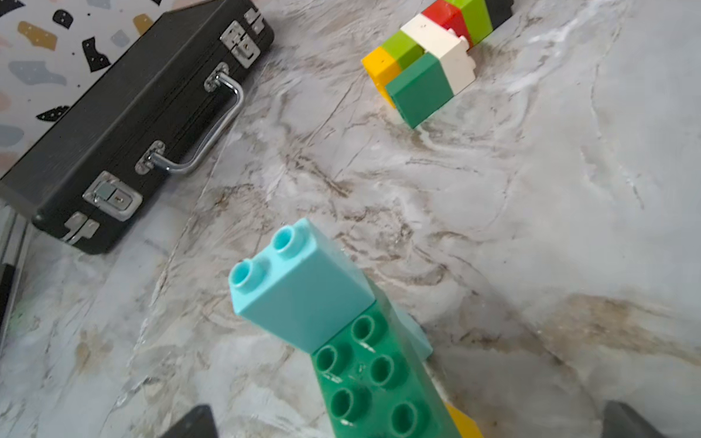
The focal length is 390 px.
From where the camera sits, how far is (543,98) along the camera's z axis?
0.227 m

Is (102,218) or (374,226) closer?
(374,226)

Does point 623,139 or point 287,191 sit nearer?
point 623,139

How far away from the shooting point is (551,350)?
0.515 ft

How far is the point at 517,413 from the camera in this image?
0.503 ft

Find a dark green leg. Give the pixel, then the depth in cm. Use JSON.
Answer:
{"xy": [420, 86], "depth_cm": 26.0}

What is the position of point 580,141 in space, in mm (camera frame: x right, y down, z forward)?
(126, -40, 198)

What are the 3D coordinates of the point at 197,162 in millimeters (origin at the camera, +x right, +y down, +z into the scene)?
(-147, -53, 417)

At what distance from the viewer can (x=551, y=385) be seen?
0.151 meters

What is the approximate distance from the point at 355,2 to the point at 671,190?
384 millimetres

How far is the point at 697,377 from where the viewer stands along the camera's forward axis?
125 millimetres

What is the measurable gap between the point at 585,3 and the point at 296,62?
291 millimetres

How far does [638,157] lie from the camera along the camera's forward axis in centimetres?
17.5

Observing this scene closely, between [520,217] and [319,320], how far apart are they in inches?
4.62

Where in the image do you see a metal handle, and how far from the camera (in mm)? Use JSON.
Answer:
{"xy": [239, 95], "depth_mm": 438}

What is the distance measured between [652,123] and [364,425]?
0.192 metres

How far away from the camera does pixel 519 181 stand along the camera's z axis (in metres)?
0.207

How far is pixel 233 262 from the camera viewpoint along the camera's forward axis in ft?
1.008

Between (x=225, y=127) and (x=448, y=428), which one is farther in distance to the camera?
(x=225, y=127)
